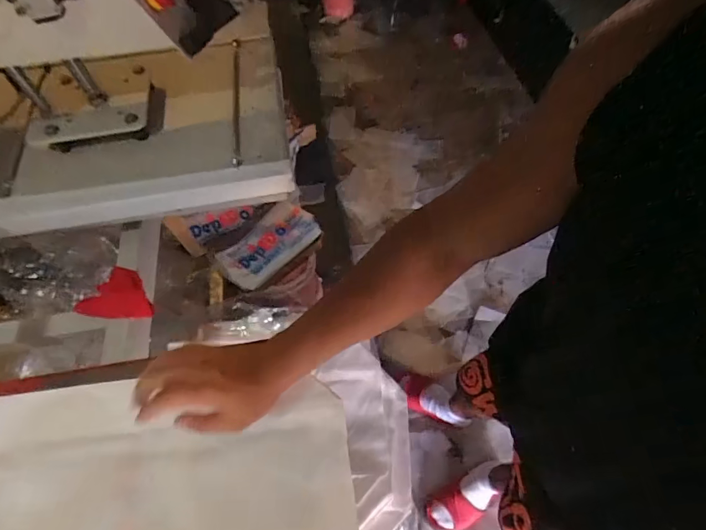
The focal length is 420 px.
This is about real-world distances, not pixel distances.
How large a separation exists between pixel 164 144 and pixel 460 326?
3.863 feet

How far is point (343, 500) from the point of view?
1.573ft

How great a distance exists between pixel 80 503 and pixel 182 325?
63.3 centimetres

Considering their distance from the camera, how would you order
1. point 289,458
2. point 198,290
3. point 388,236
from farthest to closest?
point 198,290 → point 289,458 → point 388,236

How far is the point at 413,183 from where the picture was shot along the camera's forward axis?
199.0 centimetres

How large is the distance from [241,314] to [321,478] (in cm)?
53.0

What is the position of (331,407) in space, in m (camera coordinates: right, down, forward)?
(-0.026, 0.177, 0.525)

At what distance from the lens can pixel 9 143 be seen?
72.2 centimetres

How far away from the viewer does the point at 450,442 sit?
1355 mm

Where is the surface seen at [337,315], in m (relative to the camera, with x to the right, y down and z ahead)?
(-0.017, 0.054, 0.457)

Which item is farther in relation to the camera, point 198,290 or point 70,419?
point 198,290

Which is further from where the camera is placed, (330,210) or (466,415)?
(330,210)

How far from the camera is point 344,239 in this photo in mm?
1780

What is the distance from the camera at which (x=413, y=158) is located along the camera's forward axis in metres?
2.082

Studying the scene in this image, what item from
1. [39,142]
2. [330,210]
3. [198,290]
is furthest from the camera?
[330,210]

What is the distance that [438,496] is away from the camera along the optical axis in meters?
1.248

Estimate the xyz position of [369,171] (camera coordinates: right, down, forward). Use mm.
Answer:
(77, -441, 1999)

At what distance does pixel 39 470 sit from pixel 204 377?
0.248 m

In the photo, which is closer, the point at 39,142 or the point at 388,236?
the point at 388,236

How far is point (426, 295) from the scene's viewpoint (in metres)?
0.461

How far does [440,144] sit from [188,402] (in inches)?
77.02

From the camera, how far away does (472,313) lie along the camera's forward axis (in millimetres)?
1543

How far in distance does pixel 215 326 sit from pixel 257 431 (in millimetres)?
488
